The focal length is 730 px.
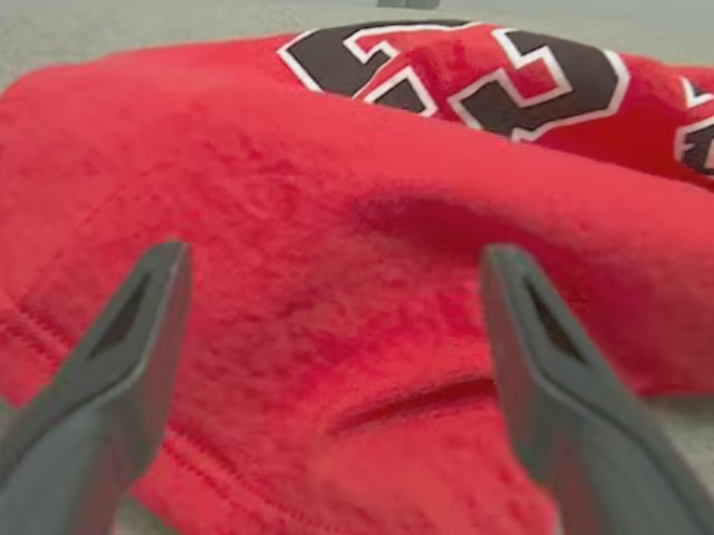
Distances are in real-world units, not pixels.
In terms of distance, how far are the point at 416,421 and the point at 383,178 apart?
61 mm

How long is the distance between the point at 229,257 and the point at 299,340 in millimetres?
26

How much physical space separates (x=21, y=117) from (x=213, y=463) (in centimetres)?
10.1

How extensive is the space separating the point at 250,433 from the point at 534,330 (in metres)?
0.10

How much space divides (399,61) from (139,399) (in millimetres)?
160

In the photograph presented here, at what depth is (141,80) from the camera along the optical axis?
0.18 m

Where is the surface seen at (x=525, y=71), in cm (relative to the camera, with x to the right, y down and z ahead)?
(4.9, -5.8, 21.0)

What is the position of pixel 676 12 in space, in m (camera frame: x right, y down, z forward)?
(0.371, -0.298, 0.842)

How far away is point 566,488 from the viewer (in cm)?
8.0

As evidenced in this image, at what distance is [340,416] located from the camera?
0.564 feet

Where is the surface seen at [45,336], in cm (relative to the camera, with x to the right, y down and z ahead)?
(-7.1, 1.6, 15.9)

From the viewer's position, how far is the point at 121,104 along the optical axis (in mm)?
176

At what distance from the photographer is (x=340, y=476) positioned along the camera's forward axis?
0.552 feet

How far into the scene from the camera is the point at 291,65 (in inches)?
9.28

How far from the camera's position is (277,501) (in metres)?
0.17

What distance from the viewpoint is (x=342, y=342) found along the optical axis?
178mm

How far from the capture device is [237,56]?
234mm
